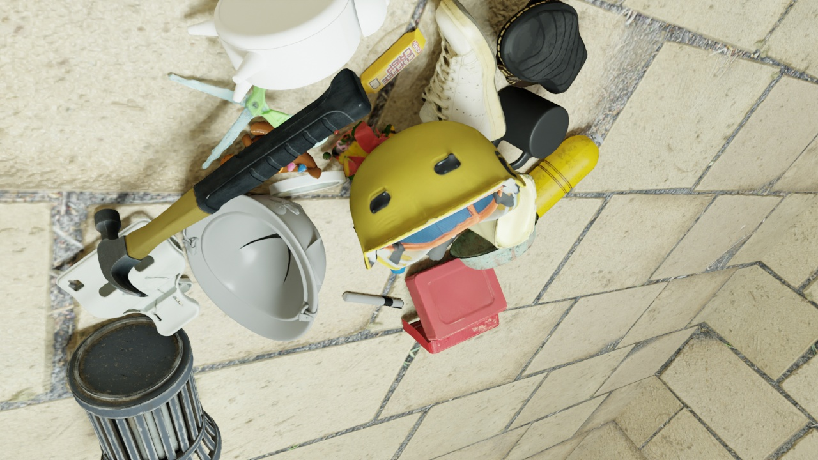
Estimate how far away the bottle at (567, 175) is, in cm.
100.2
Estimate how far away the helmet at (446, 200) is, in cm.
69.1
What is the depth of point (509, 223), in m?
0.85
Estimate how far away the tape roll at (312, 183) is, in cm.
71.5
